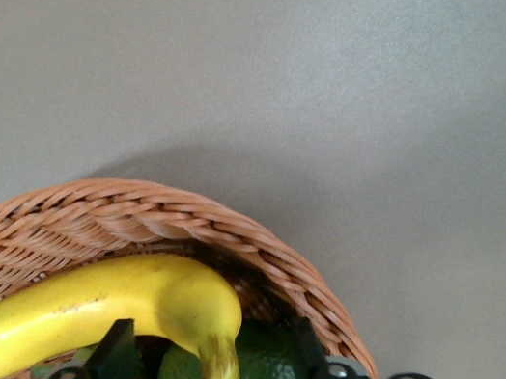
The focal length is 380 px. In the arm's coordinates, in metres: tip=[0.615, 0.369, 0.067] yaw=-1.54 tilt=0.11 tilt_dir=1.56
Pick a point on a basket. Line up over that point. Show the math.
Basket: at (167, 219)
Where the gripper would land: (212, 332)
Gap right in the image ~ -0.020 m
Gap up in the image ~ 0.050 m
Image right, in the arm's axes = (cos(yaw), sin(yaw)) = (cos(-1.54), sin(-1.54)) = (0.031, -1.000)
Image up, in the arm's axes = (-sin(yaw), cos(yaw)) = (1.000, 0.031)
Move = gap right * image right + gap up * image up = -0.020 * (0.031, -1.000) + 0.050 * (1.000, 0.031) = (0.049, 0.022) m
Target = tip + move = (0.615, 0.369) + (0.049, 0.022) = (0.664, 0.391) m
Distance to move = sqrt(0.049**2 + 0.022**2) = 0.054 m
Lined up already (within 0.02 m)? 0.054 >= 0.02, so no
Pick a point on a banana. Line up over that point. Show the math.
Banana: at (108, 310)
Where the gripper would land: (212, 332)
Gap right in the image ~ -0.053 m
Gap up in the image ~ 0.004 m
Image right, in the arm's axes = (cos(yaw), sin(yaw)) = (cos(-1.54), sin(-1.54)) = (0.031, -1.000)
Image up, in the arm's axes = (-sin(yaw), cos(yaw)) = (1.000, 0.031)
Move = gap right * image right + gap up * image up = -0.053 * (0.031, -1.000) + 0.004 * (1.000, 0.031) = (0.002, 0.053) m
Target = tip + move = (0.615, 0.369) + (0.002, 0.053) = (0.617, 0.422) m
Distance to move = sqrt(0.002**2 + 0.053**2) = 0.053 m
Lined up already (within 0.02 m)? 0.053 >= 0.02, so no
